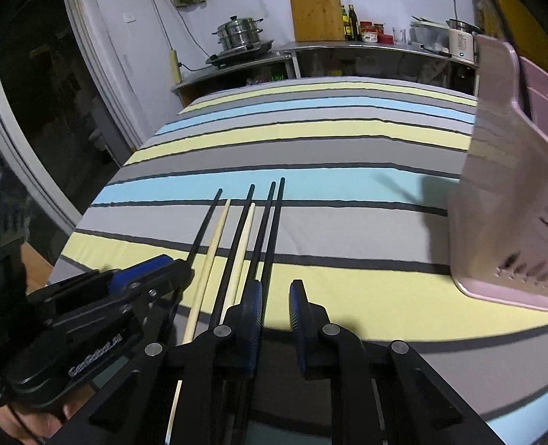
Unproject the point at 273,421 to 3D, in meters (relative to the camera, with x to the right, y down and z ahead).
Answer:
(0.000, 0.108, 0.086)

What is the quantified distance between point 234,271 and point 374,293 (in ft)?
0.318

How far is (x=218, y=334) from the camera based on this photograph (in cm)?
7.4

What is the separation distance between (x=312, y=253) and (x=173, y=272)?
97 mm

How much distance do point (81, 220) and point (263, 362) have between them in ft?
1.235

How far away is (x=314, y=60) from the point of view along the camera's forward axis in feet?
3.636

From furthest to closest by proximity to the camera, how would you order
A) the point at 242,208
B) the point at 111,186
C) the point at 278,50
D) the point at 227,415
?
the point at 278,50 > the point at 111,186 > the point at 242,208 > the point at 227,415

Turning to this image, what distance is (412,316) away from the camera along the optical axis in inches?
4.18

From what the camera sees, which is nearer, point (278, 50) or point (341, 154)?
point (341, 154)

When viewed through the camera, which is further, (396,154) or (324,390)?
(396,154)

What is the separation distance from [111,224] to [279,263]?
0.239 m

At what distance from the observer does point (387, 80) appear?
37.7cm

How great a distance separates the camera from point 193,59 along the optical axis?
1.206 metres

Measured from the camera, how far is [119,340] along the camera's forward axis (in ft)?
0.269

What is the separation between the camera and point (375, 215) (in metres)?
0.159

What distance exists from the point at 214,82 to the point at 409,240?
148.7cm

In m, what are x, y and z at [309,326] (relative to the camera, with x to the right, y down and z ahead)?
(0.014, 0.041, 0.081)

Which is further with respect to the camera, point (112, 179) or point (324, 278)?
point (112, 179)

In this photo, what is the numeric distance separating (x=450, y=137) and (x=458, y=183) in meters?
0.100

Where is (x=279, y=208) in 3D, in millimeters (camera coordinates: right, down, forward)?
(4, -12, 187)

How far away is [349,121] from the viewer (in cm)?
26.1

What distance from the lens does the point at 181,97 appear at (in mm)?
1193

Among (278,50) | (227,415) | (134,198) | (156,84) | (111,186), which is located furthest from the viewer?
(156,84)
